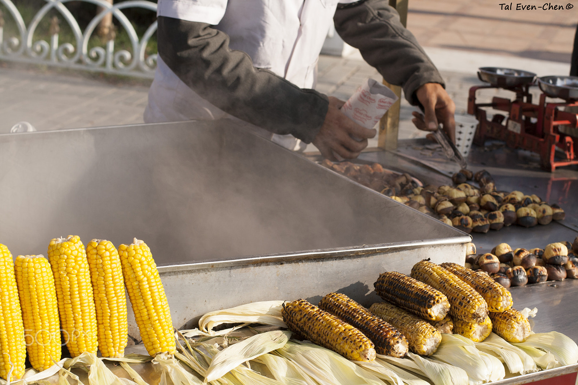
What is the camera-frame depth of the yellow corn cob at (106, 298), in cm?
205.4
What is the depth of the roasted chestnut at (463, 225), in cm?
275.7
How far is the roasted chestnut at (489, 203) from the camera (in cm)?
289.3
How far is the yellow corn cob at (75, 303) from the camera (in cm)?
204.1
